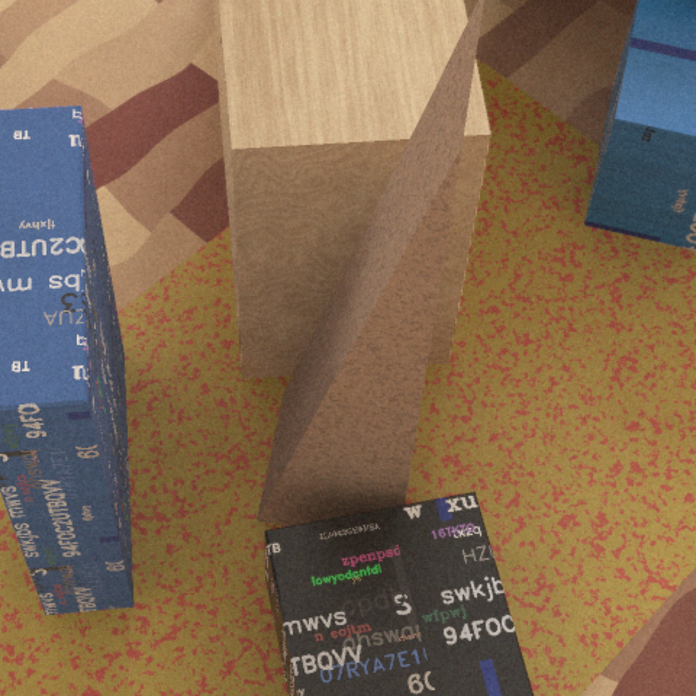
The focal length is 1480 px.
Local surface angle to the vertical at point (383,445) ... 0 degrees
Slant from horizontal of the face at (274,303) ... 90 degrees
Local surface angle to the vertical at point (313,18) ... 90 degrees
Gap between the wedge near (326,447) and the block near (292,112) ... 0.8 centimetres
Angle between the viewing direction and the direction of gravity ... 32 degrees
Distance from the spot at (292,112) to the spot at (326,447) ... 10.0 centimetres
